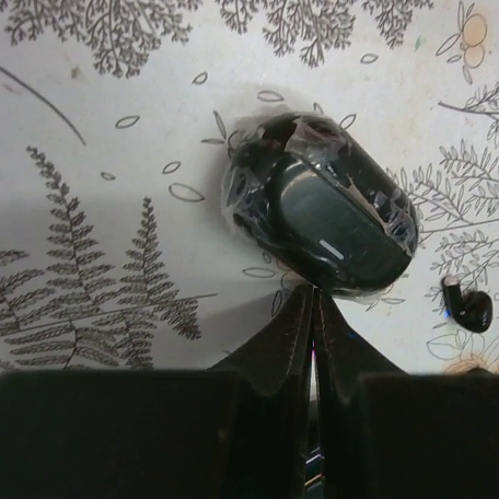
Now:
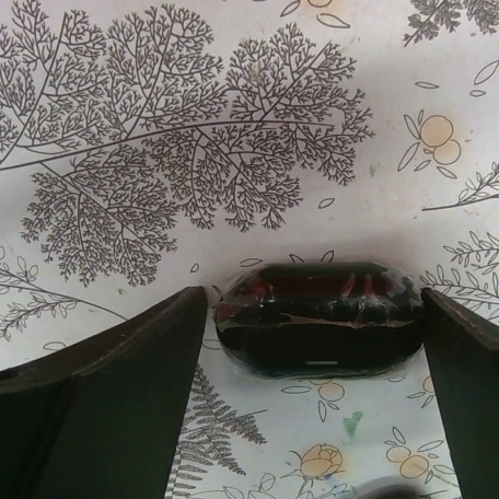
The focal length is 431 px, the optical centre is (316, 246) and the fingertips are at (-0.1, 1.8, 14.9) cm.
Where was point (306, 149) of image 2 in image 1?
out of view
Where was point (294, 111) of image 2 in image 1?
out of view
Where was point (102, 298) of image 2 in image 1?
[37, 73]
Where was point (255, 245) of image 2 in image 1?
[283, 77]
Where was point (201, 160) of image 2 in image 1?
out of view
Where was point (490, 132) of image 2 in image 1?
out of view
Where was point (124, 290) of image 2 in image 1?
[81, 73]
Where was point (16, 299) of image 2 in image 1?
out of view
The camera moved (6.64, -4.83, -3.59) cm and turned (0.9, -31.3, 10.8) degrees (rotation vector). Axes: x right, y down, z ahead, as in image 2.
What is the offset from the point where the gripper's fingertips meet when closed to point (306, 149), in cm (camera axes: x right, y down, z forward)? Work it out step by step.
Match in image 1: out of view, so can't triangulate
Estimated depth ≈ 13.5 cm
Right of the camera = (x − centre x) × depth / focal length = (306 − 316) × 13.5 / 431 = -0.3 cm
Down from the camera = (y − centre y) × depth / focal length = (149 − 246) × 13.5 / 431 = -3.0 cm
From the fingertips = (right, down, depth) − fingertips = (-0.3, -3.0, 13.5) − (-0.1, 1.8, 14.9) = (-0.2, -4.8, -1.4) cm
Between the fingers? no
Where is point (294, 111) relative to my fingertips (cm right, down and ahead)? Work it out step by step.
Match in image 1: out of view, so can't triangulate
Estimated depth ≈ 13.1 cm
Right of the camera = (x − centre x) × depth / focal length = (294 − 316) × 13.1 / 431 = -0.7 cm
Down from the camera = (y − centre y) × depth / focal length = (111 − 246) × 13.1 / 431 = -4.1 cm
From the fingertips = (right, down, depth) − fingertips = (-0.7, -4.1, 13.1) − (-0.1, 1.8, 14.9) = (-0.6, -5.9, -1.8) cm
Between the fingers? no
